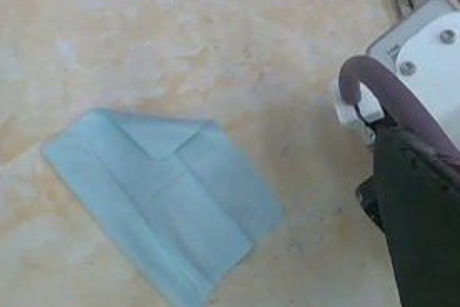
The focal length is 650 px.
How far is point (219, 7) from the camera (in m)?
0.502
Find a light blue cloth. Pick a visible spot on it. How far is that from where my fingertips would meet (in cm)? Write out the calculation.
Where the fingertips would meet: pixel (186, 145), depth: about 14.9 cm
Light blue cloth: pixel (167, 186), depth: about 42.3 cm
Ahead = object depth - fingertip depth = 42.3 - 14.9 = 27.4 cm
Right of the fingertips: about -1.0 cm
Down from the fingertips: about 6.2 cm
Total distance = sqrt(ahead^2 + right^2 + down^2) = sqrt(27.4^2 + (-1.0)^2 + 6.2^2) = 28.1 cm
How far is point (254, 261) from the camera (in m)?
0.415
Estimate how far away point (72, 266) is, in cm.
38.4
